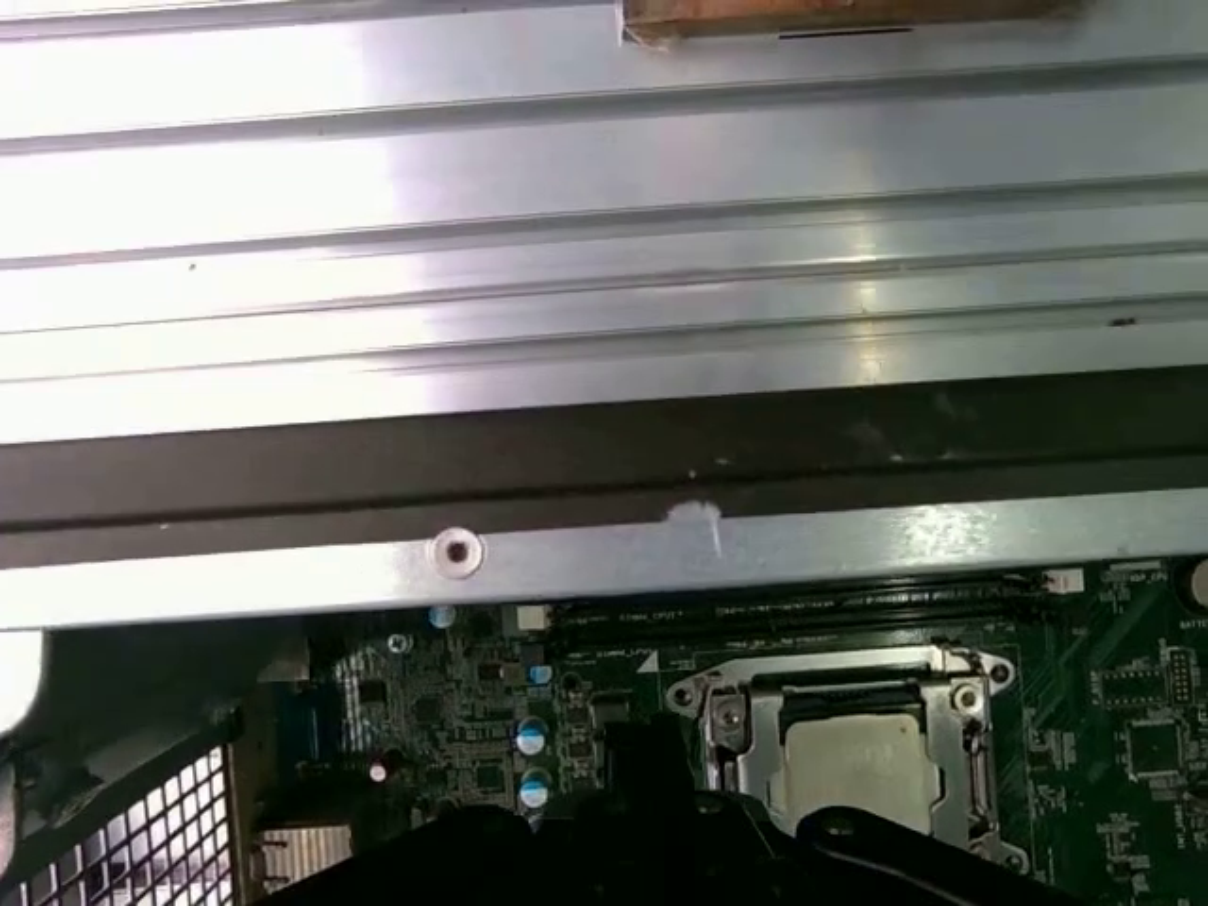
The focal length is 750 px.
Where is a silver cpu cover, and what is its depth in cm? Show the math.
Position in the image: (878, 731)
Edges: (704, 756), (989, 756)
Span in pixels = 989 - 704 = 285 px
True span ≈ 8.2 cm
Distance from the camera = focal length * true span / span in pixels = 750 * 8.2 / 285 = 21.6 cm
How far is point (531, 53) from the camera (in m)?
0.243
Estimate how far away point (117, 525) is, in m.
0.073
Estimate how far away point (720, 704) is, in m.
0.215
